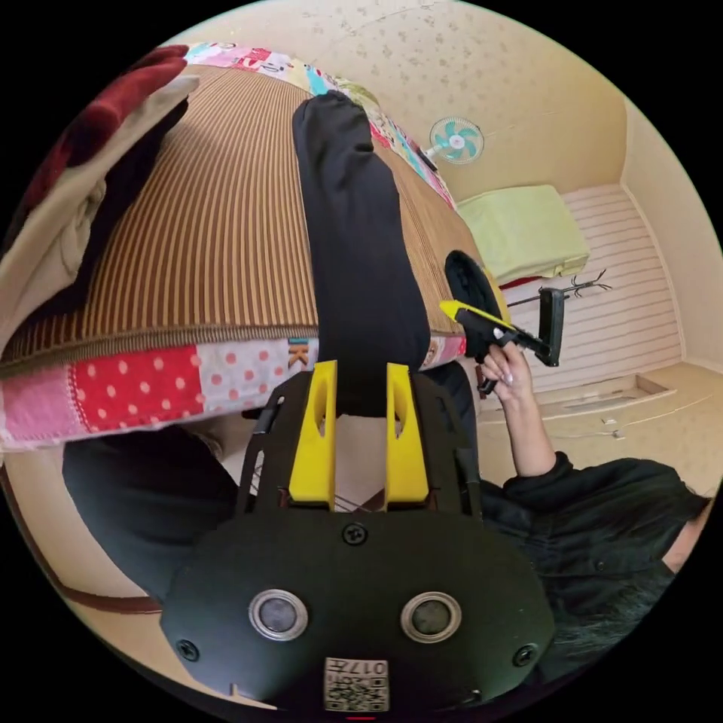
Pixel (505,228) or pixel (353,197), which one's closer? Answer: pixel (353,197)
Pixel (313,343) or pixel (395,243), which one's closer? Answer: pixel (313,343)
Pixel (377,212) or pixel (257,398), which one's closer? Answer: pixel (257,398)
